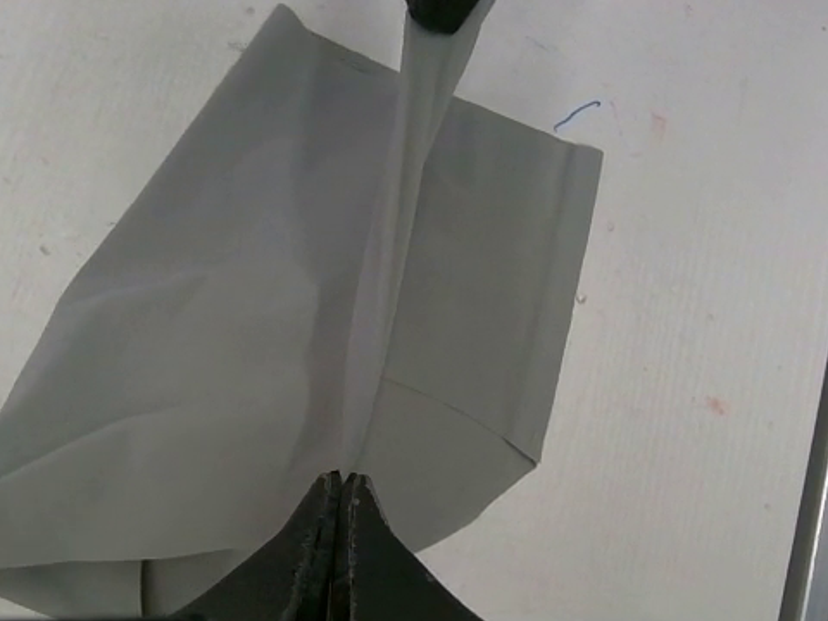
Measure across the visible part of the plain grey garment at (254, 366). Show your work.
Actual size ≈ 16.0 cm
Endpoints: (102, 245), (457, 527)
Size in pixels = √((457 - 102)² + (527 - 245)²) = 453 px
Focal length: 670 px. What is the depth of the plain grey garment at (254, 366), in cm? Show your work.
Depth = focal length × actual size / size in pixels = 670 × 16.0 / 453 = 23.7 cm
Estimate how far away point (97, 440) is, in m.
0.222
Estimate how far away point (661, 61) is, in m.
0.276
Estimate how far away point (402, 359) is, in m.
0.246
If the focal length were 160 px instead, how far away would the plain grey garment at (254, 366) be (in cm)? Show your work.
Depth = focal length × actual size / size in pixels = 160 × 16.0 / 453 = 5.7 cm
